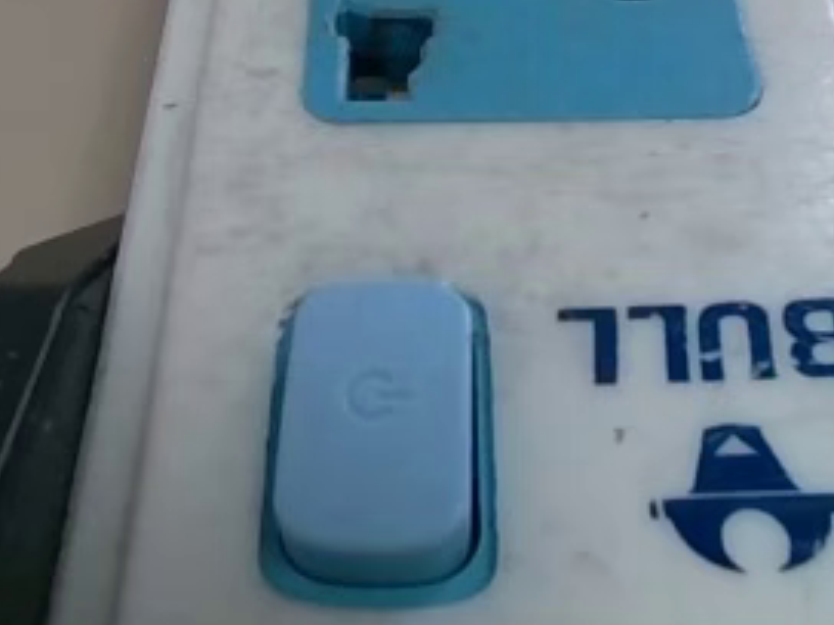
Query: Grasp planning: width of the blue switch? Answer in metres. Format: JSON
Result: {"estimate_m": 0.012}
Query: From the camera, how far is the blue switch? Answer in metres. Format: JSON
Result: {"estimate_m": 0.065}
